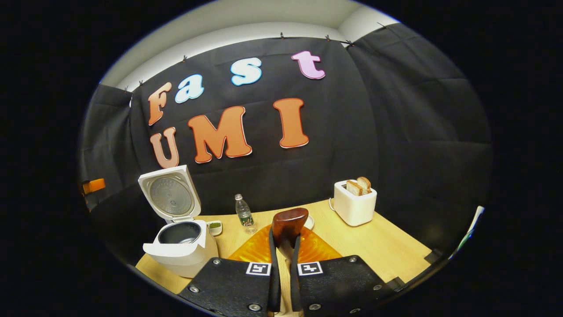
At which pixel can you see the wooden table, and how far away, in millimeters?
(378, 247), 305 millimeters

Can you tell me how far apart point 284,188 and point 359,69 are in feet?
3.518

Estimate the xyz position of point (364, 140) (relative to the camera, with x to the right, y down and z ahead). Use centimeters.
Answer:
(51.8, -15.4, 77.9)

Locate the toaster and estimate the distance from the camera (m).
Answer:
[354,203], 0.448 m

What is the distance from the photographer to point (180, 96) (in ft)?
2.030

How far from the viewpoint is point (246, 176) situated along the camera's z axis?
77.0cm

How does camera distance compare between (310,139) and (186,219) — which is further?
(310,139)

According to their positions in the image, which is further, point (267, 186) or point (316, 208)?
point (267, 186)

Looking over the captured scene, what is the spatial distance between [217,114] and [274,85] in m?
0.367

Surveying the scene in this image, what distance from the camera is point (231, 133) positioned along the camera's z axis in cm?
70.6

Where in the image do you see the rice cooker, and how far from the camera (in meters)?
[181,247], 0.228 meters

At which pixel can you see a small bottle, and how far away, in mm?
[244, 215], 550 mm

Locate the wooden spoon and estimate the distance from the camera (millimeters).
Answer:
[288,225], 100 millimeters

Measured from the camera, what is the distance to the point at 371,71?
0.587m

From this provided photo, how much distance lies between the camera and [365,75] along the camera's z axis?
653 millimetres

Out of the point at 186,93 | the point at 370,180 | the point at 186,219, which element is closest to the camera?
the point at 186,219

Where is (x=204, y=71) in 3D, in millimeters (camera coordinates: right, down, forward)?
(-497, -648, 601)

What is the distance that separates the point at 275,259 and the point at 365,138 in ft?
3.007

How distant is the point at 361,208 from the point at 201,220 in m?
0.625

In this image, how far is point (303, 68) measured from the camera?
2.197 ft

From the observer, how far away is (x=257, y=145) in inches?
29.11

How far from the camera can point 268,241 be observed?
0.099 metres
